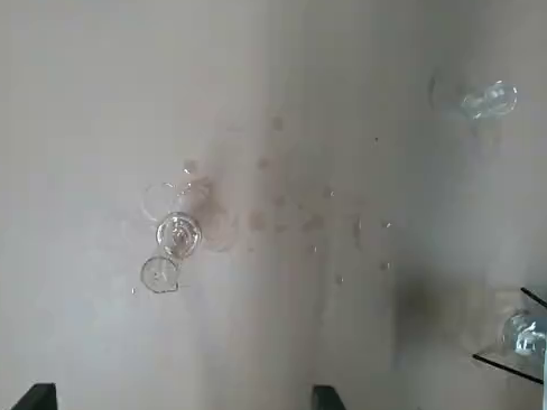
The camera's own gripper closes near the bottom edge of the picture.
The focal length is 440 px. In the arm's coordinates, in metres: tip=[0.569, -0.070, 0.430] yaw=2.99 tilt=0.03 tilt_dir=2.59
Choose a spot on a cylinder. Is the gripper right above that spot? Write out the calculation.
Cylinder: at (172, 234)
Where the gripper would land: (199, 243)
Gap right in the image ≈ -0.036 m
Gap up in the image ≈ 0.013 m
Image right, in the arm's axes = (cos(yaw), sin(yaw)) = (cos(2.99), sin(2.99)) = (-0.989, 0.151)
Image up, in the arm's axes = (-sin(yaw), cos(yaw)) = (-0.151, -0.989)
Move = gap right × image right + gap up × image up = -0.036 × (-0.989, 0.151) + 0.013 × (-0.151, -0.989) = (0.034, -0.018) m
New position = tip + move = (0.569, -0.070) + (0.034, -0.018) = (0.603, -0.088) m
Distance to move = √(0.034² + (-0.018)²) = 0.038 m
Lined up (within 0.02 m)? 0.038 ≥ 0.02, so no
